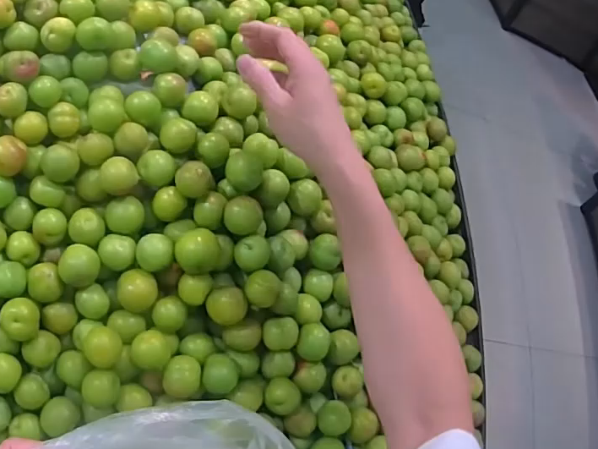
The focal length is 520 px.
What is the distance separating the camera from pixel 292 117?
41.6cm

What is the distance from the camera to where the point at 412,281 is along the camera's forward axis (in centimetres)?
40.7

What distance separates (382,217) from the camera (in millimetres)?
409

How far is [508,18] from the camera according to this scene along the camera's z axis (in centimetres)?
347.1

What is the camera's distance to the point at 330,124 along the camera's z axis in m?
0.414

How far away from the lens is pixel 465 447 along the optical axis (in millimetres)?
333

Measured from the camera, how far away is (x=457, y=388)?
38.6 centimetres

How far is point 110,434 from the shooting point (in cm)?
27.0

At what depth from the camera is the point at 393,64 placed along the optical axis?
35.01 inches
